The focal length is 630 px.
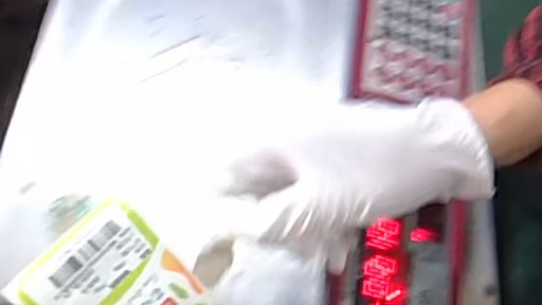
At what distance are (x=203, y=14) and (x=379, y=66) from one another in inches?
5.18

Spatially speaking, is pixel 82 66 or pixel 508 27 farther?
pixel 508 27

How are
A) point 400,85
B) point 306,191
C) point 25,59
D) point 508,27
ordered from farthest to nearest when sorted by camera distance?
point 508,27
point 25,59
point 400,85
point 306,191

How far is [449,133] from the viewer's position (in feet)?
0.913

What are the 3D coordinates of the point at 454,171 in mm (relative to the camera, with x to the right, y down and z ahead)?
(83, 8, 278)

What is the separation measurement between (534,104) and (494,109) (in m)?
0.020

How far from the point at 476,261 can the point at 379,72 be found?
6.10 inches

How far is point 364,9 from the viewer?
46.4 cm

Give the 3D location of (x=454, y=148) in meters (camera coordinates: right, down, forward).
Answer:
(0.082, -0.002, 0.275)

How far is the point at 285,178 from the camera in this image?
0.281 meters

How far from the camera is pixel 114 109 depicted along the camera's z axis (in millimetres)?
453

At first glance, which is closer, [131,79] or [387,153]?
[387,153]

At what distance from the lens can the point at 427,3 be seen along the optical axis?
1.597 ft

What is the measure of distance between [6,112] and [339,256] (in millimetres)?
332

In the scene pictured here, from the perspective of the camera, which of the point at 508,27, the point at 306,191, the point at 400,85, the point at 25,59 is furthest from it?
the point at 508,27

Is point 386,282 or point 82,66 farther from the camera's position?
point 82,66

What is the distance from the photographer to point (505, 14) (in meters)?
1.462

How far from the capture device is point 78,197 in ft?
1.390

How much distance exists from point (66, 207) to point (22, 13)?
0.183 metres

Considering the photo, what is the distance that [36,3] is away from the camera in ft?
1.716

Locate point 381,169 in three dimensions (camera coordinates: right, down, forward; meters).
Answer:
(0.048, 0.007, 0.270)

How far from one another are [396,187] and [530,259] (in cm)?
28.1

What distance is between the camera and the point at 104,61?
47.0cm
